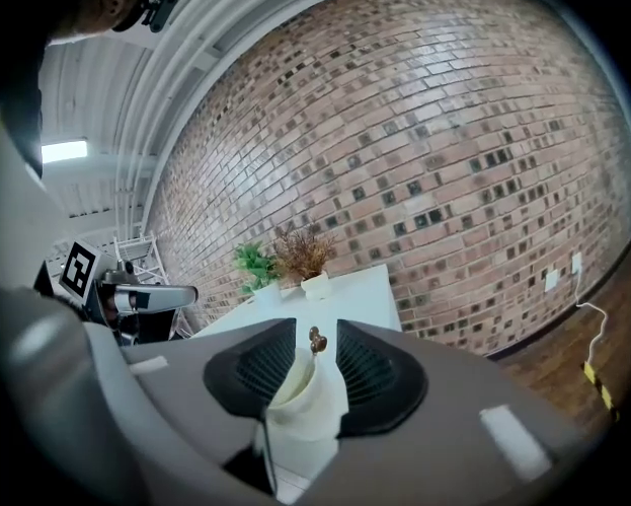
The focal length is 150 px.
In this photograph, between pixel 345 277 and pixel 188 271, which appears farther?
pixel 188 271

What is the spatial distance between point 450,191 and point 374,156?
296mm

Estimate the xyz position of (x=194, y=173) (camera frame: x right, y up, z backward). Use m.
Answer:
(-0.919, 0.591, -0.908)

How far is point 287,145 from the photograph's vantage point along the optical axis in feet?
1.931

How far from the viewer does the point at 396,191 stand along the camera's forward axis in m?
0.478

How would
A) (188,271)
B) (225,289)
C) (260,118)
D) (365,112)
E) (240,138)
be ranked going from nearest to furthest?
(365,112) → (260,118) → (240,138) → (225,289) → (188,271)

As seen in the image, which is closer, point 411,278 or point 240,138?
point 411,278

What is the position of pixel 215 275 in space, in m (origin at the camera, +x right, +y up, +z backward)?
(-0.780, -0.178, -1.071)

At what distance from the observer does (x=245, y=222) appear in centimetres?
79.7

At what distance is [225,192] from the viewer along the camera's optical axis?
31.84 inches

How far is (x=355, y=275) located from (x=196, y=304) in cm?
176.8

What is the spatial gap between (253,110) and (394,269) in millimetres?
1041

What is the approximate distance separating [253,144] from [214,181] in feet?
1.290

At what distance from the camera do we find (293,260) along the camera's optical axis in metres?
0.464

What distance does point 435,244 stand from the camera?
46.7 cm

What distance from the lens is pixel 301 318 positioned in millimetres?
421

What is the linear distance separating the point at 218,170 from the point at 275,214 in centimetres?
54.3

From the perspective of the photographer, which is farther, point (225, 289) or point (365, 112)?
point (225, 289)

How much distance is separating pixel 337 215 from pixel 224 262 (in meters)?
0.841

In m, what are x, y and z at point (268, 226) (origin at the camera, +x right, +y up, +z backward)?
(-0.232, 0.130, -0.737)

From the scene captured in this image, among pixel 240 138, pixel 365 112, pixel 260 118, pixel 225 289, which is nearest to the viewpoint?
pixel 365 112

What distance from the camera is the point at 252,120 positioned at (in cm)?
61.7

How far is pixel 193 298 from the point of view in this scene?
17.4cm
